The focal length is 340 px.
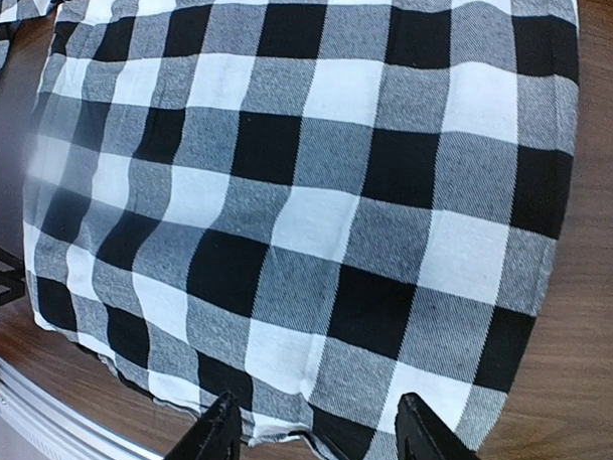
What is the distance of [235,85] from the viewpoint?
0.196 m

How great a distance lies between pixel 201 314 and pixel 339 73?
158 mm

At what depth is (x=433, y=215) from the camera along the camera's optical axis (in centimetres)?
15.3

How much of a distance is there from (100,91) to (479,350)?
0.309m

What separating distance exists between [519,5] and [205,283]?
0.234 m

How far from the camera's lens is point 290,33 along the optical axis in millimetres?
185

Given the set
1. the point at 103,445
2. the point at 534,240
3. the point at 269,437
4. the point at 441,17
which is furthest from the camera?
the point at 103,445

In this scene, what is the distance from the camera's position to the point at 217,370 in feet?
0.642

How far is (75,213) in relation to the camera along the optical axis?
229 millimetres

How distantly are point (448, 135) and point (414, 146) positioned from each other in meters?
0.019

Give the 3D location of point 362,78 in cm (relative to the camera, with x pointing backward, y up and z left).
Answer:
(-17.3, 8.3, -3.1)

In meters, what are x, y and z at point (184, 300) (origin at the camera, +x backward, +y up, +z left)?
(-0.192, -0.042, 0.073)

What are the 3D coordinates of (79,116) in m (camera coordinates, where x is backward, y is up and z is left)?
(-0.229, 0.094, 0.189)

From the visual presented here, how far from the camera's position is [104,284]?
0.212m

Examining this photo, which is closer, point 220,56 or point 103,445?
point 220,56

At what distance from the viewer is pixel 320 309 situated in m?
0.175

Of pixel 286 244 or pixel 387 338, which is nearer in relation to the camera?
pixel 387 338

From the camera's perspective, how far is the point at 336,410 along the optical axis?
0.543ft

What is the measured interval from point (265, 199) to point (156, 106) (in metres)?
0.108

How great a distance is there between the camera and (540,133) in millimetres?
127

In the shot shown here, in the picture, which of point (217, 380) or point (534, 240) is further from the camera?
point (217, 380)

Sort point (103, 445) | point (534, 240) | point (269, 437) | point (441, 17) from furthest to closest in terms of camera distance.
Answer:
point (103, 445)
point (269, 437)
point (441, 17)
point (534, 240)

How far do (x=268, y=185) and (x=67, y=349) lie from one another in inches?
10.34
